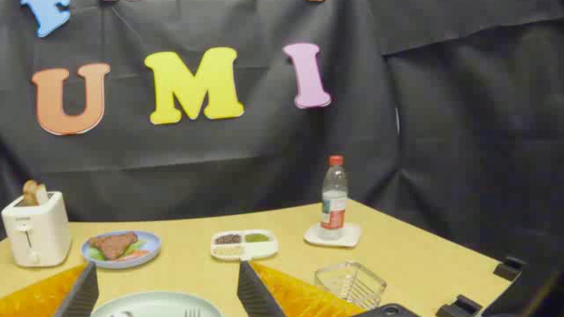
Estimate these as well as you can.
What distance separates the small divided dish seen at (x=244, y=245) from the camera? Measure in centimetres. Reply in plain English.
Measured from the camera, the small divided dish seen at (x=244, y=245) is 65.5 cm away.
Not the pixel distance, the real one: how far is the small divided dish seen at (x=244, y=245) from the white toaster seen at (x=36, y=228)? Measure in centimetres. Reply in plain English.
Between the small divided dish seen at (x=244, y=245) and the white toaster seen at (x=36, y=228), the distance is 47.2 cm.
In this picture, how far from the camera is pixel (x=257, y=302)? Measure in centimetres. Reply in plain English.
Relative to the camera, pixel (x=257, y=302) sits at a depth of 12.0 cm.
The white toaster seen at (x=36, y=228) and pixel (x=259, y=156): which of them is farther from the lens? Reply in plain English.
Looking at the white toaster seen at (x=36, y=228) and pixel (x=259, y=156), the one further back is pixel (x=259, y=156).
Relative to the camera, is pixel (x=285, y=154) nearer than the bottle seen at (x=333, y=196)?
no
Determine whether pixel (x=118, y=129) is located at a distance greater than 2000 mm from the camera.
no
